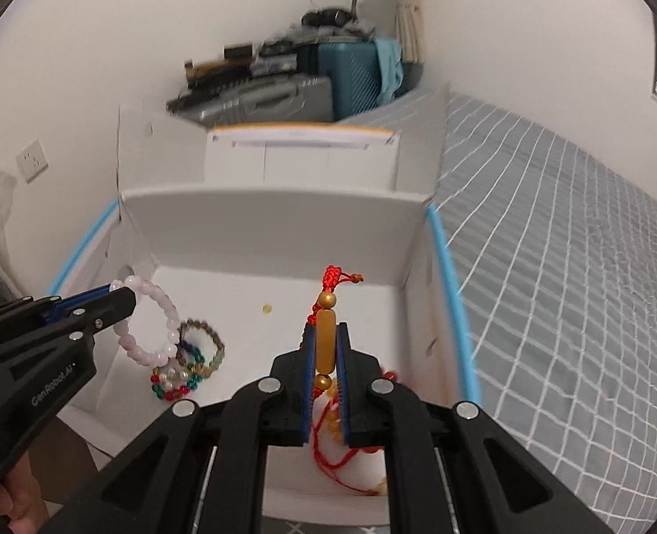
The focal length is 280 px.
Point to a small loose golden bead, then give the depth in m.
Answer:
(266, 309), 0.286 m

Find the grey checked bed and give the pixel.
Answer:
[567, 264]

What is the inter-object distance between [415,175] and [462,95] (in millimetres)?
889

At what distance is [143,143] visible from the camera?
0.27 m

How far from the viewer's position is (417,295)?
242mm

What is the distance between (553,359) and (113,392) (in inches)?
19.68

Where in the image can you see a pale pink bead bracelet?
(146,327)

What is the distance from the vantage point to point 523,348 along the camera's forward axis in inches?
9.56

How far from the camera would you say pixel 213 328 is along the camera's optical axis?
10.59 inches

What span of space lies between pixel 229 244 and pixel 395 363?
21.0cm

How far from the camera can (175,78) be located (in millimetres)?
563

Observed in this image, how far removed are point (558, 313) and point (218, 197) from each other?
43.9cm

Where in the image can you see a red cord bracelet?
(326, 336)

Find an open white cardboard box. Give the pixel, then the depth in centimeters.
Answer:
(272, 225), 26.0 centimeters

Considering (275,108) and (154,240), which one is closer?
(154,240)

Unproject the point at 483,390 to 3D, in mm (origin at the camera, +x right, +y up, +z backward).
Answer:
(151, -121, -217)

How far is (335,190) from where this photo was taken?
0.23m

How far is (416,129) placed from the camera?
11.79 inches

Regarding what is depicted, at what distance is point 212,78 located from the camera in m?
0.55

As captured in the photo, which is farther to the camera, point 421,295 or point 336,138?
point 336,138

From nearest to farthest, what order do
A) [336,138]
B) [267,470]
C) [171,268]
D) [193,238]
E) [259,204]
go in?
[267,470] < [259,204] < [193,238] < [171,268] < [336,138]

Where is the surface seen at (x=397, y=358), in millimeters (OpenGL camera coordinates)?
(66, -88, -248)
